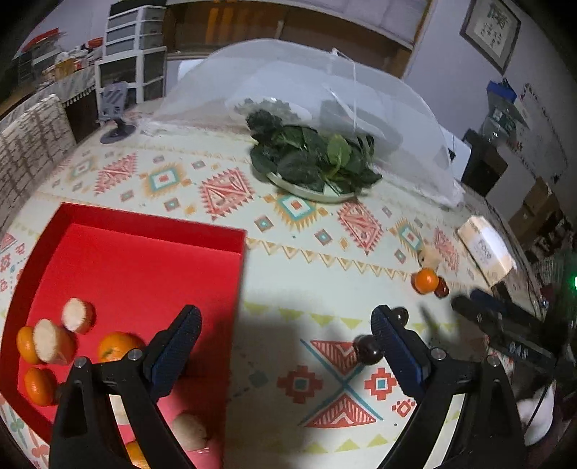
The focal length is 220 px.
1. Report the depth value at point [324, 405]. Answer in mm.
Approximately 145 millimetres
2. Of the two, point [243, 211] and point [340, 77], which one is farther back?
Point [340, 77]
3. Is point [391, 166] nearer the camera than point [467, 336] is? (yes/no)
No
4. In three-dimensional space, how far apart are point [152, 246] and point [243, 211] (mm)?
Approximately 111 millimetres
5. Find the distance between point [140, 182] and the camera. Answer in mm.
Approximately 247 millimetres
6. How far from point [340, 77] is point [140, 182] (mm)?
Approximately 434 millimetres
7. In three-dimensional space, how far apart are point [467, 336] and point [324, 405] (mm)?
Approximately 236 millimetres
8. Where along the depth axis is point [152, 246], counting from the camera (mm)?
Approximately 193 millimetres
